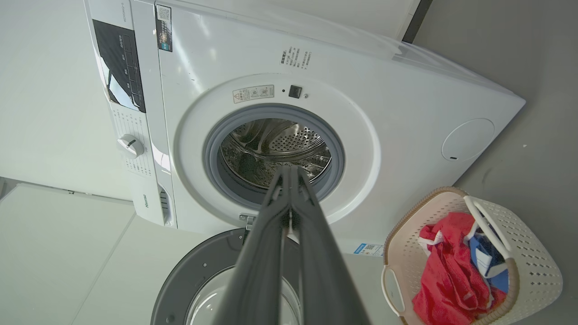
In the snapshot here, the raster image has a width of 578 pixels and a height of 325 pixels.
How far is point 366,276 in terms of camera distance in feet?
2.988

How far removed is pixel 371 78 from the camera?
389 millimetres

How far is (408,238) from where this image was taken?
0.578 m

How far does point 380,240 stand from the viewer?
2.346ft

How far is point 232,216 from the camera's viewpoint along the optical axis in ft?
2.204

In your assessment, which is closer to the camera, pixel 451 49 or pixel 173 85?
pixel 173 85

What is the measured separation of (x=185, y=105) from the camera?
1.416 feet

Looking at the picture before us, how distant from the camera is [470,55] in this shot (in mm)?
602

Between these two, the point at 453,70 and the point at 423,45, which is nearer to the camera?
the point at 453,70

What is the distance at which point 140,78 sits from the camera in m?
0.409

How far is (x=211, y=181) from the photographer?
58.3 centimetres

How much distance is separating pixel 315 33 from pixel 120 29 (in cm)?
33.1

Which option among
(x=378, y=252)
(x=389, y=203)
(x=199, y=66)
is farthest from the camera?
(x=378, y=252)

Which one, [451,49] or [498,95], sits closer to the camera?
[498,95]

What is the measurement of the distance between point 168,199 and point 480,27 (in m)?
0.979

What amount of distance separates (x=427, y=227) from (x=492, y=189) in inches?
6.48

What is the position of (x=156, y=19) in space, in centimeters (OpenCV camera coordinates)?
(-20.5, -22.1, 34.4)

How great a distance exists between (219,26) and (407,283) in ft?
2.252

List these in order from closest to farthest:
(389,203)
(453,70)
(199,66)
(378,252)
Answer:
(199,66), (453,70), (389,203), (378,252)

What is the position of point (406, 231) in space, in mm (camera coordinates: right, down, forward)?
(307, 185, 565)

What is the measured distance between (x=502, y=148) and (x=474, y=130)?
9.7 centimetres

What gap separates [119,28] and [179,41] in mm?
108

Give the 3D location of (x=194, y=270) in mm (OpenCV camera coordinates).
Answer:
(-242, 290, 578)
